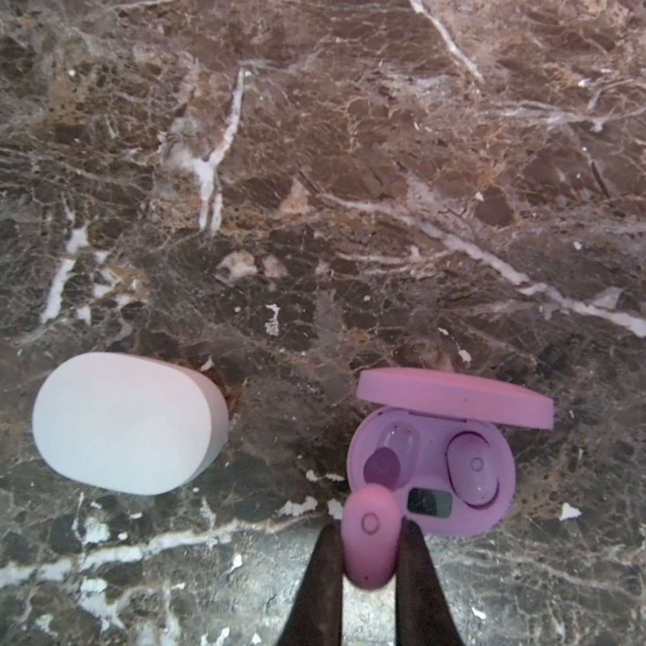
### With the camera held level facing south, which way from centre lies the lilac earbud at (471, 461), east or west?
West

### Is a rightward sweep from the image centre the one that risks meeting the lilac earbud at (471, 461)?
Yes

